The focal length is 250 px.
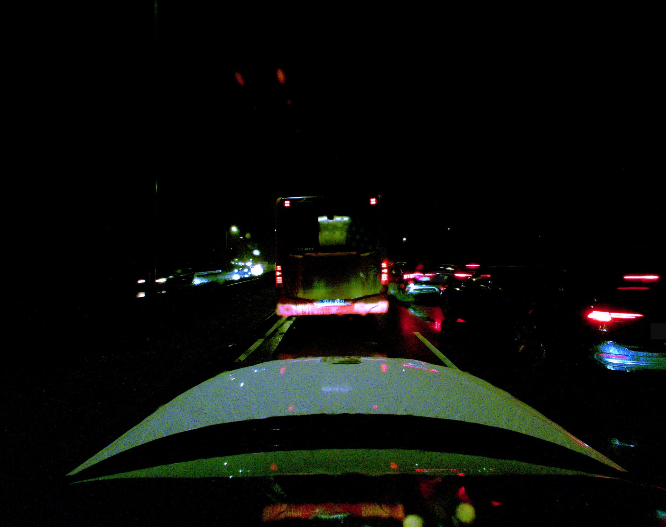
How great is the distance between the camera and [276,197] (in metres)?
5.55

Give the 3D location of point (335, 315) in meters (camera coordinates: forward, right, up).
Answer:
(5.43, -0.05, -1.15)

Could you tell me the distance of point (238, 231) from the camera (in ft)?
210

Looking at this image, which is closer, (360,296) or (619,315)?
(619,315)

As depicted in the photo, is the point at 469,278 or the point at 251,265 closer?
the point at 469,278

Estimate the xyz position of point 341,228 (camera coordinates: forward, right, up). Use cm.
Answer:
(551, 8, 72)

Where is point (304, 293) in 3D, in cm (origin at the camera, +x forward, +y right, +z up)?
(549, -72, -69)

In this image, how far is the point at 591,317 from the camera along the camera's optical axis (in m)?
2.92

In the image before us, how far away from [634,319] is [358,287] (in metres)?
3.93

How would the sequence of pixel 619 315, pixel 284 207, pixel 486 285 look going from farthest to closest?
pixel 284 207 > pixel 486 285 > pixel 619 315

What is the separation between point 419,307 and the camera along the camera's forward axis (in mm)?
8312

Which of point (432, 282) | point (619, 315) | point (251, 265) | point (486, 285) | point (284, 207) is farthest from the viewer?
point (251, 265)

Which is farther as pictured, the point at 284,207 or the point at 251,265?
the point at 251,265

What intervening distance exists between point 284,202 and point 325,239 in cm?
122

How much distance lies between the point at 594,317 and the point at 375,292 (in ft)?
11.1

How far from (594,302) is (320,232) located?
4418 millimetres

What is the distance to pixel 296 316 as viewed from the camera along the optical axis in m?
5.47

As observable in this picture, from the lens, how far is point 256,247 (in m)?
61.5

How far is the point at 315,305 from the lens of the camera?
18.1 feet

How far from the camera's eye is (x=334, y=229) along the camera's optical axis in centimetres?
547

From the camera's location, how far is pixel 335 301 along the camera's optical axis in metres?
5.47

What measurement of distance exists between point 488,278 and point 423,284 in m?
5.03

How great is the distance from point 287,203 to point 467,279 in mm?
4533
